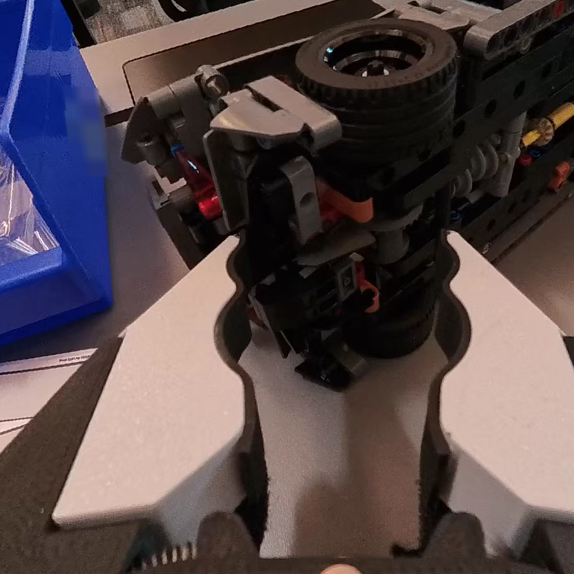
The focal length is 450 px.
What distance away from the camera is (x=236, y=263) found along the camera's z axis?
0.388 ft

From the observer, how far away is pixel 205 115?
13.5 cm

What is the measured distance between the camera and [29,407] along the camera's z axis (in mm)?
222

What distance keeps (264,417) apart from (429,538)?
7.9 cm

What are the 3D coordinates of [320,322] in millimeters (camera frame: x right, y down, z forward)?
(14, 13, 167)

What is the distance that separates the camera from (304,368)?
19.4 cm

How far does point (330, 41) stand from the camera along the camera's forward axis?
0.402 feet

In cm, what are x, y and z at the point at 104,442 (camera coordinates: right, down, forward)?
(-2.7, 2.4, 7.5)

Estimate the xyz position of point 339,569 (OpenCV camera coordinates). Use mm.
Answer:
(7, 32, 52)

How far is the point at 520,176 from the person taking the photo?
0.19 metres

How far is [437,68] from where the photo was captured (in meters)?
0.10

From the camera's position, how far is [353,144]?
0.374 feet

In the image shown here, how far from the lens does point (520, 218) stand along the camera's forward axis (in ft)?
0.74
